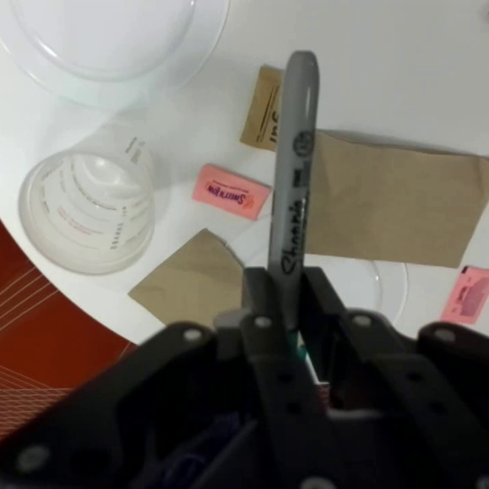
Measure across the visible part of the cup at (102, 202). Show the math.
Real size ≈ 9.9 cm
Endpoints: (33, 243), (151, 175)
Apparent size = √((151 − 33)² + (243 − 175)²) = 136 px
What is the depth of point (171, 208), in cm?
45.0
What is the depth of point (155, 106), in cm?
40.7
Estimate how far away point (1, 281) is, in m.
0.862
